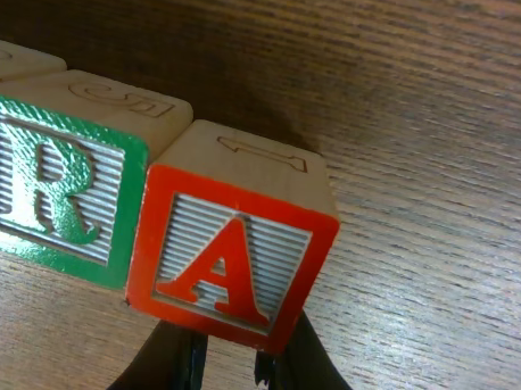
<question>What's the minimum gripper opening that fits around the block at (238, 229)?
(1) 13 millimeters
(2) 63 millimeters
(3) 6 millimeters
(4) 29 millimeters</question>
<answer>4</answer>
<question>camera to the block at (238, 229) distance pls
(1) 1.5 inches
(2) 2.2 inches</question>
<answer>2</answer>
